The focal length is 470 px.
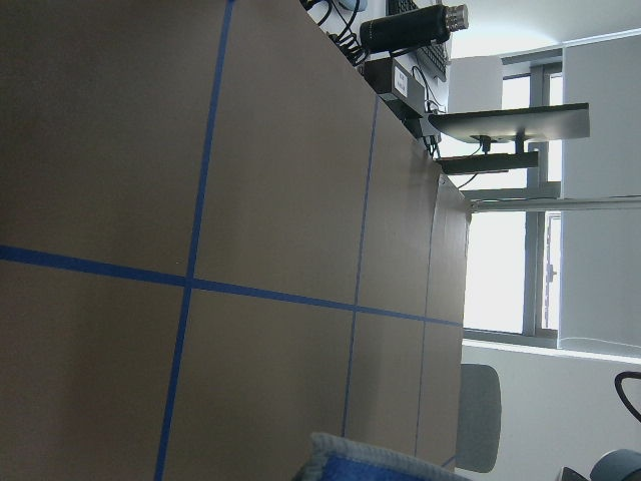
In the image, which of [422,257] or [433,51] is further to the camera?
[433,51]

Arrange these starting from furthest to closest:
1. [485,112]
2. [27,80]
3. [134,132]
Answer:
1. [485,112]
2. [134,132]
3. [27,80]

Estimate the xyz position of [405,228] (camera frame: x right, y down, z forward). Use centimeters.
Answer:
(18.5, -3.1, 102.3)

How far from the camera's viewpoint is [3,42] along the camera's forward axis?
32.1cm

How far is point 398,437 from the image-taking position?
39.62 inches

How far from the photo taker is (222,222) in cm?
51.7

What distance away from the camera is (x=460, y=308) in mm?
1465

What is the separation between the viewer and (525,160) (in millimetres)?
1191

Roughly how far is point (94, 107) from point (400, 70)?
0.83 metres

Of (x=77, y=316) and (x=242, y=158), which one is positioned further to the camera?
(x=242, y=158)

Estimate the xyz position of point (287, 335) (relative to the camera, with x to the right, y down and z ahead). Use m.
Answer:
(-0.045, 0.125, 0.633)

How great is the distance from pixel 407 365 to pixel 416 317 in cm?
11.6

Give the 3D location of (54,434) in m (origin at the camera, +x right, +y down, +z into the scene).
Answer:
(-0.205, 0.147, 0.357)

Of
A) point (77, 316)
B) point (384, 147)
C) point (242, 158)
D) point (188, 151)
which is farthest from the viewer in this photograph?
point (384, 147)

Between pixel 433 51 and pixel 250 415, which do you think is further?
pixel 433 51

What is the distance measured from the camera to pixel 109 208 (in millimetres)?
396

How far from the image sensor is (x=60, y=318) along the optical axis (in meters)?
0.36

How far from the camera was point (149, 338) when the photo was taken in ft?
1.43

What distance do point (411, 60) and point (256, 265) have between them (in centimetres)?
96.6

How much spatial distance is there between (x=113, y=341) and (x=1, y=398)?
3.63 inches

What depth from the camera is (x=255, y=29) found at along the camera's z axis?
56.1 centimetres

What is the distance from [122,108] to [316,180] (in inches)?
13.11

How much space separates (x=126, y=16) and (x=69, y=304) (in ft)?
0.82
